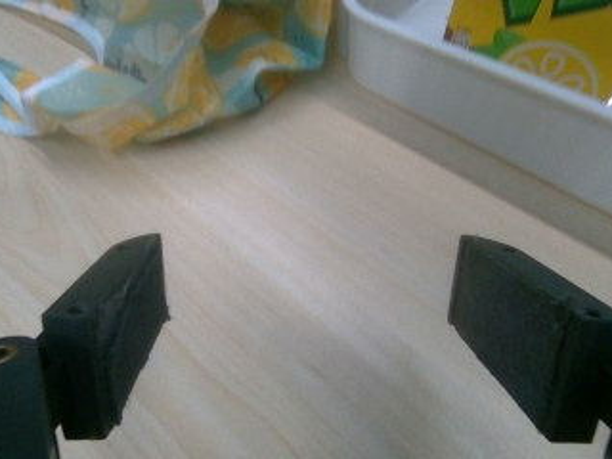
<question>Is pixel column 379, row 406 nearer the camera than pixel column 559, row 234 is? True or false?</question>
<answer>true</answer>
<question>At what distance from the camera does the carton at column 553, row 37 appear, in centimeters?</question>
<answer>It's 15 cm away.</answer>
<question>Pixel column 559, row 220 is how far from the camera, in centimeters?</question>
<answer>16 cm.</answer>
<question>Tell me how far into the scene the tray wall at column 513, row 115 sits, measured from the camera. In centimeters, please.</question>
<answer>Somewhere near 15 cm.</answer>
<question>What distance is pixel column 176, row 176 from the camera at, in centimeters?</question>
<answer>Close to 17 cm.</answer>
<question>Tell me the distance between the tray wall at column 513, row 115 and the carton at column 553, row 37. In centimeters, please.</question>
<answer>I get 3 cm.</answer>
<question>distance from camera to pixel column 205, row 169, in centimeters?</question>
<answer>Around 18 cm.</answer>
